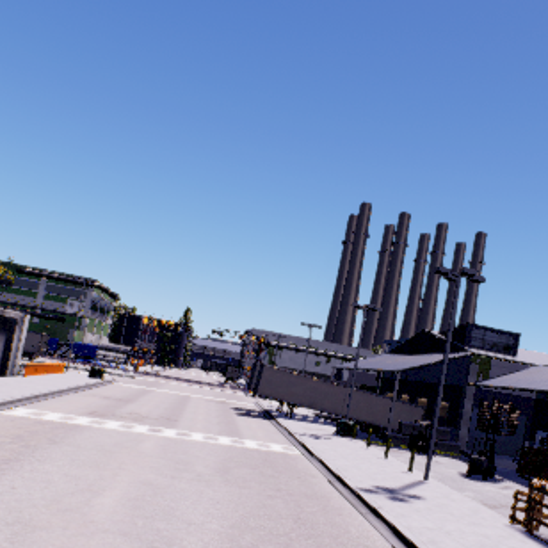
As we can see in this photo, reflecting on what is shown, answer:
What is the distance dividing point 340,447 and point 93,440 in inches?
572

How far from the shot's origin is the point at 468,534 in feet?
50.1

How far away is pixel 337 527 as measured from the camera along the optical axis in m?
15.2

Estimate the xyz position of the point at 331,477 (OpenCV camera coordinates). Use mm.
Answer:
(2481, 8664, 22824)

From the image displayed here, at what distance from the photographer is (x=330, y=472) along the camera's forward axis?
2391 cm

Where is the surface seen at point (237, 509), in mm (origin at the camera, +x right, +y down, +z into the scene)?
(-988, 6816, 15767)

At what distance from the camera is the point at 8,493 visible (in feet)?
47.5

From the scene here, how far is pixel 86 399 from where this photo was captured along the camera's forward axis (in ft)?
132

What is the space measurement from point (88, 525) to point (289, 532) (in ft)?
15.7

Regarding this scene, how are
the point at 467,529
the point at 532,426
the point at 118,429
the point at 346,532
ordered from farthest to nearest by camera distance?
the point at 532,426, the point at 118,429, the point at 467,529, the point at 346,532

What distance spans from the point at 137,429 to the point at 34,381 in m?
19.0

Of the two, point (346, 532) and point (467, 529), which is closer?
point (346, 532)

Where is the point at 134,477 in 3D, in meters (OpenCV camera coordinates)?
(-4.31, 6.59, 18.13)

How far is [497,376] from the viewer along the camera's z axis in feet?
139

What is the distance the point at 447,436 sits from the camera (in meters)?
40.5

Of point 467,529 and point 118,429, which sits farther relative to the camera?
point 118,429

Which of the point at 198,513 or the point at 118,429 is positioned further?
the point at 118,429

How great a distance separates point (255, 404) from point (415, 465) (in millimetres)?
33239

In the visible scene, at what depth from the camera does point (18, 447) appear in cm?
2044

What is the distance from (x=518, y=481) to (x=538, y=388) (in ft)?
19.6

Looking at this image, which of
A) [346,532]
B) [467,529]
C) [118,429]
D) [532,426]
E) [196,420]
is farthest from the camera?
[532,426]

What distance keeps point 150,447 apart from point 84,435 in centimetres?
297

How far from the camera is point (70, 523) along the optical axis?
12675mm
